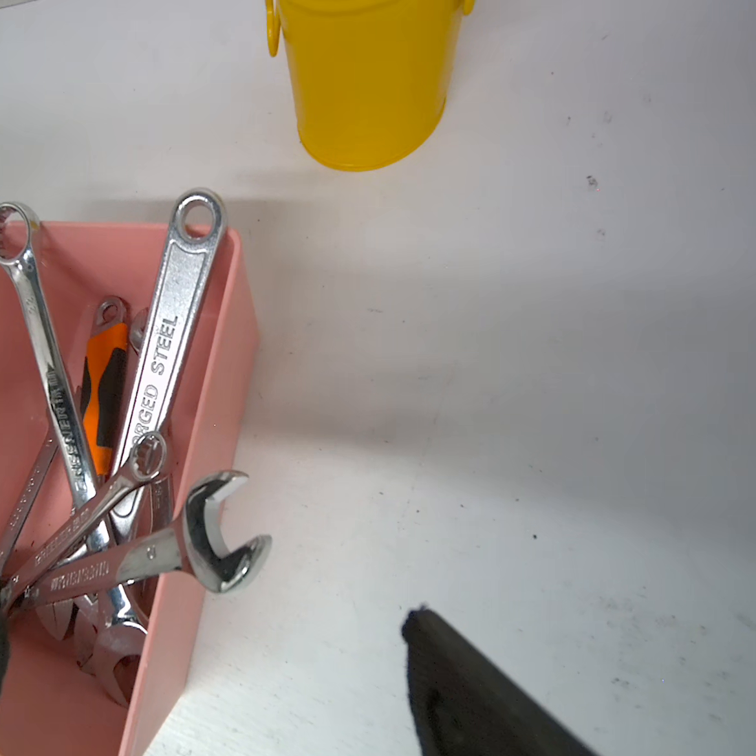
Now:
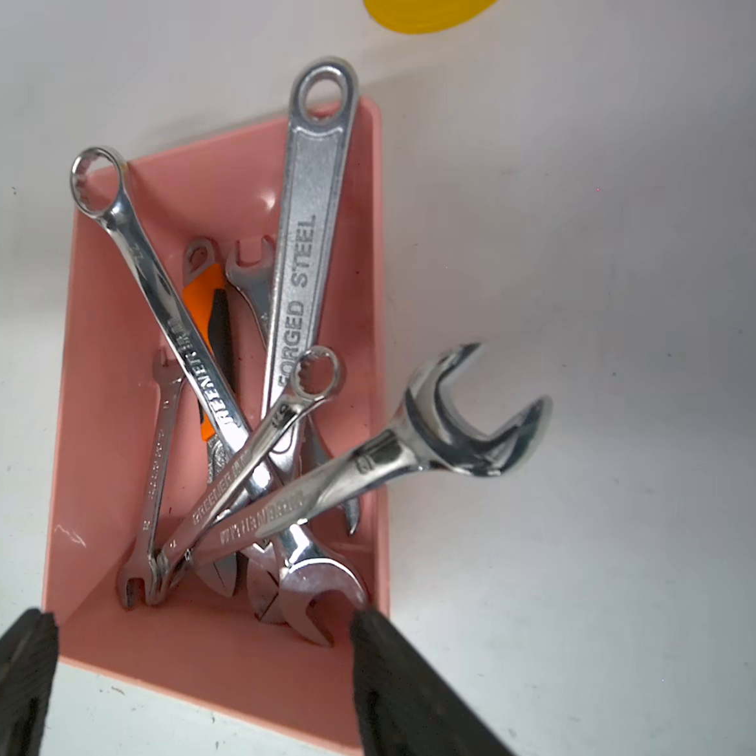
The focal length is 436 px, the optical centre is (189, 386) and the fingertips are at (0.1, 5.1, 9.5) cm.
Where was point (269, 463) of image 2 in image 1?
[108, 523]
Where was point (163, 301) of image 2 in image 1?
[46, 354]
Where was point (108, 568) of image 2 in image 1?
out of view
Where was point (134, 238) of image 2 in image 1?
[33, 291]
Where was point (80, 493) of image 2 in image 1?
out of view
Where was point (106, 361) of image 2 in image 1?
out of view
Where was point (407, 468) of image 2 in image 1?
[173, 566]
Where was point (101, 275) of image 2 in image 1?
[1, 313]
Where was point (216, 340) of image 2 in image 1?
[105, 393]
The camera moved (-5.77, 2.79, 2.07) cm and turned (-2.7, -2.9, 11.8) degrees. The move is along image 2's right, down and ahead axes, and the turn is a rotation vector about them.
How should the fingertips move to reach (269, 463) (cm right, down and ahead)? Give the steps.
Same point in image 1: (108, 523)
Lens distortion: small
Corrected for the turn = (108, 523) rotated by (2.7, 2.9, -11.8) degrees = (158, 511)
Shift in x = 158 - 269 = -111 px
Pixels from centre = 158 - 189 = -31 px
Depth = (focal length * move right - pixels from centre * move ahead) / shift = (436 * (-5.77) - (-31) * 2.07) / (-111) = (-2515.72 - (-64.17)) / (-111) = -2451.55 / (-111) = 22.1 cm
Right of the camera ~ 4.1 cm
Down from the camera ~ 3.7 cm
Offset = (right, down, depth) - fingertips = (4.1, 3.7, 22.1) - (0.1, 5.1, 9.5) = (4.0, -1.4, 12.6) cm
Between the fingers? no
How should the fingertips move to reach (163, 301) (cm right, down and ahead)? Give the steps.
Same point in image 1: (46, 354)
Lens distortion: small
Corrected for the turn = (46, 354) rotated by (2.7, 2.9, -11.8) degrees = (64, 361)
Shift in x = 64 - 163 = -99 px
Pixels from centre = 64 - 189 = -125 px
Depth = (focal length * move right - pixels from centre * move ahead) / shift = (436 * (-5.77) - (-125) * 2.07) / (-99) = (-2515.72 - (-258.75)) / (-99) = -2256.97 / (-99) = 22.8 cm
Right of the camera ~ -1.3 cm
Down from the camera ~ -4.1 cm
Offset = (right, down, depth) - fingertips = (-1.3, -4.1, 22.8) - (0.1, 5.1, 9.5) = (-1.4, -9.2, 13.3) cm
Between the fingers? no
